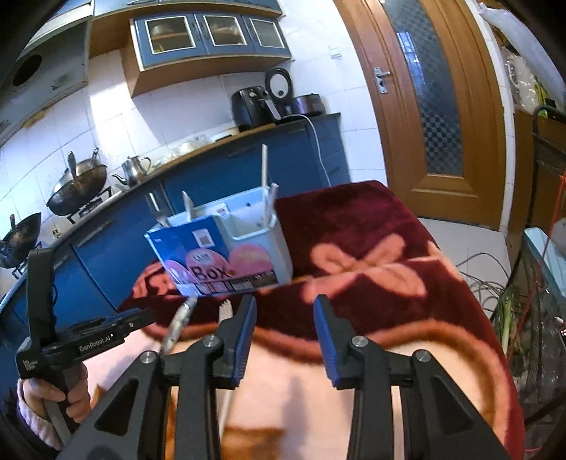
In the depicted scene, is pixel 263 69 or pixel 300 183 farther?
pixel 263 69

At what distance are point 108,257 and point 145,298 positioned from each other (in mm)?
370

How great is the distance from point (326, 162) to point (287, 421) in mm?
1356

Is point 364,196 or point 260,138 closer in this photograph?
point 364,196

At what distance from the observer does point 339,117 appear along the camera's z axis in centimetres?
129.0

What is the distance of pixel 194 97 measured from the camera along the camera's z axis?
104.4 cm

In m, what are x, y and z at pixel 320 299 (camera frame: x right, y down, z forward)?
(0.020, 0.029, 0.114)

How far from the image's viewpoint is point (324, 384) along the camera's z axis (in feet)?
0.489

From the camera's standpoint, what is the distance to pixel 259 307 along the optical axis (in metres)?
0.249

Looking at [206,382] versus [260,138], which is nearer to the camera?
[206,382]

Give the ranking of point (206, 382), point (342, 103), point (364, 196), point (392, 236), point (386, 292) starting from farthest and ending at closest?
1. point (342, 103)
2. point (364, 196)
3. point (392, 236)
4. point (386, 292)
5. point (206, 382)

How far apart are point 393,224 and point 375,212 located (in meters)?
0.053

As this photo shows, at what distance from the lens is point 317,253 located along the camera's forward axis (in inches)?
12.58

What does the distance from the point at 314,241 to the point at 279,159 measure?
780mm

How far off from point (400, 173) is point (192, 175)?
123.1 cm

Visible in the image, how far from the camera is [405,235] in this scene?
28.3 cm

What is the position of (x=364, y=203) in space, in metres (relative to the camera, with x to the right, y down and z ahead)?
(0.157, -0.082, 0.394)

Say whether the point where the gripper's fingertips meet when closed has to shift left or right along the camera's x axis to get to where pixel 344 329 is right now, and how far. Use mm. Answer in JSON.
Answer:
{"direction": "right", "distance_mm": 26}

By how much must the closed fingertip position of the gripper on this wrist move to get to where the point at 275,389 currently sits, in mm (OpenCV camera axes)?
(-8, 86, 27)

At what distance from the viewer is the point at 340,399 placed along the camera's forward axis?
133 millimetres

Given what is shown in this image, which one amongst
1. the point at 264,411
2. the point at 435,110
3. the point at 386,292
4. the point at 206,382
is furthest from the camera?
the point at 435,110

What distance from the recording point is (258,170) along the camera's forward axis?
92.0 cm

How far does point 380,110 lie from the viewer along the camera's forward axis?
1.056 meters

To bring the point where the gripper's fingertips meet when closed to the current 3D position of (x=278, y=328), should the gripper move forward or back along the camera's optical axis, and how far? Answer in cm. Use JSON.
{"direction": "forward", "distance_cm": 8.6}

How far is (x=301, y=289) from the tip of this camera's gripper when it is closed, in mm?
128

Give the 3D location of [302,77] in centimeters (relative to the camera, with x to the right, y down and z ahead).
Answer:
(14.1, -123.0, 123.6)

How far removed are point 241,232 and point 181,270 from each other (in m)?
0.101
